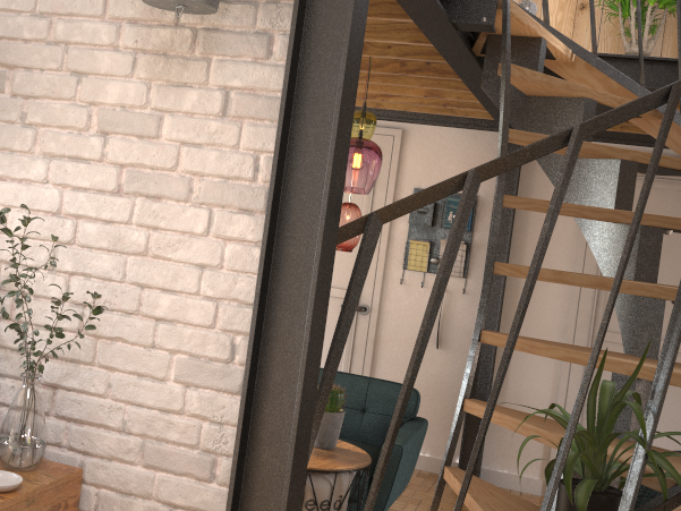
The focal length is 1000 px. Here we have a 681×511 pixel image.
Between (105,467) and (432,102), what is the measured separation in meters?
4.08

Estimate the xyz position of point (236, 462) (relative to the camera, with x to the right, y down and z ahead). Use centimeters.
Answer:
(-23, 46, 225)

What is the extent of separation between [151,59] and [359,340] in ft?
16.0

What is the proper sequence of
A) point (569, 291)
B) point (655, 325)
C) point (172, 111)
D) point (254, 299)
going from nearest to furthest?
point (254, 299) → point (172, 111) → point (655, 325) → point (569, 291)

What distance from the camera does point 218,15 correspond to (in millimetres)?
2355

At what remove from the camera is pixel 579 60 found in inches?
173

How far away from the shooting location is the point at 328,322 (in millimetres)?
7183

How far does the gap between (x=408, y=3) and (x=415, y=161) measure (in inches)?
152

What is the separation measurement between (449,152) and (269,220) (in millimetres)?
4877

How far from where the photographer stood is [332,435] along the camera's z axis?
453 centimetres

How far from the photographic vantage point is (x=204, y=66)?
236 centimetres

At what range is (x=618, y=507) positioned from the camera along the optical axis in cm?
260

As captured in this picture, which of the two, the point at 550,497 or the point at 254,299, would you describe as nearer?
the point at 254,299

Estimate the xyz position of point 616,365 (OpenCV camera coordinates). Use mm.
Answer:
(815, 323, 3091)

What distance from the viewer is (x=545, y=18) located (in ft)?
14.5

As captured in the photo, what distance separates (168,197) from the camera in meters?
2.39

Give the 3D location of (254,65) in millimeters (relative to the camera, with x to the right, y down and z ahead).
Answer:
(-202, -448, 2334)

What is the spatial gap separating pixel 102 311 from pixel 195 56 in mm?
647

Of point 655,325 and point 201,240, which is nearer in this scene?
point 201,240

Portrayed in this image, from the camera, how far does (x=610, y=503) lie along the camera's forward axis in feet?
8.47

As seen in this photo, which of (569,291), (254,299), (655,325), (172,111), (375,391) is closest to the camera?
(254,299)

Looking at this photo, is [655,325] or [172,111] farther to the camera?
[655,325]

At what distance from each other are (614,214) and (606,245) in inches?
9.6
